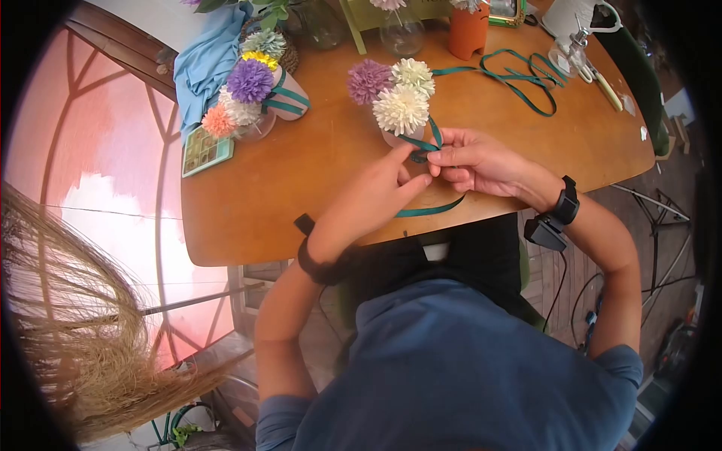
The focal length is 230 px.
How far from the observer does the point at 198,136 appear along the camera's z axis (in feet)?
1.431

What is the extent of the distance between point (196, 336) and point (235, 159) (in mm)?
1108

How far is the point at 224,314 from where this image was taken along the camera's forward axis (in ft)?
4.039

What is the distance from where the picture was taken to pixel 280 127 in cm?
39.9

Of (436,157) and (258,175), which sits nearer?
(436,157)

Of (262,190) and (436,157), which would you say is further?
(262,190)

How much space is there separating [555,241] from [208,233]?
2.039 ft

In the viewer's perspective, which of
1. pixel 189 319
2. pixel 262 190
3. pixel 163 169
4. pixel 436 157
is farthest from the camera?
pixel 189 319

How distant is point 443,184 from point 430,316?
8.05 inches

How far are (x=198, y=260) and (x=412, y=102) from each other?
1.745 feet

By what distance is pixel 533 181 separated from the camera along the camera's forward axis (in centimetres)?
21.1

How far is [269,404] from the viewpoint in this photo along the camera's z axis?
207mm

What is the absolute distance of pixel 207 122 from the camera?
0.299 metres

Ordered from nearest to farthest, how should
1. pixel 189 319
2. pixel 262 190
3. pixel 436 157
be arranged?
1. pixel 436 157
2. pixel 262 190
3. pixel 189 319

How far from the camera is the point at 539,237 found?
0.757 feet

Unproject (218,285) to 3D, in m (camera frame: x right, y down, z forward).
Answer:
(-0.874, 0.368, 1.251)

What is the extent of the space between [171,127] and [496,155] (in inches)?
51.15

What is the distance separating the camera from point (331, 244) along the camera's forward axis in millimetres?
259

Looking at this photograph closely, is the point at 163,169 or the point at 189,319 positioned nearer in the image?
the point at 163,169

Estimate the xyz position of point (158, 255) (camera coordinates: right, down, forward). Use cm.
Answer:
(-91.8, 13.1, 77.8)

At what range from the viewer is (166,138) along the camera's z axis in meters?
0.796

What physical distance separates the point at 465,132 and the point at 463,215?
0.401ft

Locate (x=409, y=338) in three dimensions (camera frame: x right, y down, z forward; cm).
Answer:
(7.8, 16.4, 30.9)
